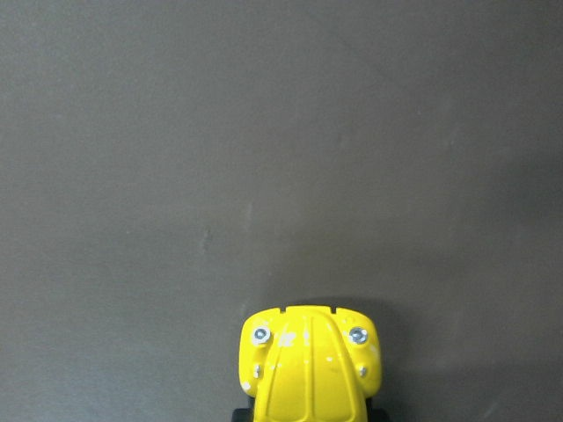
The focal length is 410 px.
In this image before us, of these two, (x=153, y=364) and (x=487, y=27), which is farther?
(x=153, y=364)

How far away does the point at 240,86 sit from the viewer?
0.130 m

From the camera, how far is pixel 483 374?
0.152 m

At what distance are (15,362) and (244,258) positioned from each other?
0.105 meters

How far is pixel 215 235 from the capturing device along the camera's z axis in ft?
0.471

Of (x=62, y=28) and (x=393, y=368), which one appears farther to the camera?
(x=393, y=368)

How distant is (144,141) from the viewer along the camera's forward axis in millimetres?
136

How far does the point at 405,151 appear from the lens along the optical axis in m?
0.132

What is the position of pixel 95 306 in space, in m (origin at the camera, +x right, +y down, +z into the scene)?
(-0.070, 0.035, 0.154)

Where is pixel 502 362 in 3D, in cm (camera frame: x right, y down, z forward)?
(8.1, 5.5, 15.0)

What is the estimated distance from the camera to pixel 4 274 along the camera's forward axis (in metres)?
0.153

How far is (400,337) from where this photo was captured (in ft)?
0.492

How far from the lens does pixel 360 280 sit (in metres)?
0.145

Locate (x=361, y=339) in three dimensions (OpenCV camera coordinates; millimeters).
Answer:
(26, 40, 131)

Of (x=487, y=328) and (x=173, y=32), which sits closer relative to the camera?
(x=173, y=32)

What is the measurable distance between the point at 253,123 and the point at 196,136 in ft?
0.064

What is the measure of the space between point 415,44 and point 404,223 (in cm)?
5.7

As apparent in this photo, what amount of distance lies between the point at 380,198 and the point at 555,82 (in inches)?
2.46

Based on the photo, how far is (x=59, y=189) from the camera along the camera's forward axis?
0.467 feet

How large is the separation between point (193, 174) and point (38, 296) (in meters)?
0.079

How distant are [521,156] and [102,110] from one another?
0.136m
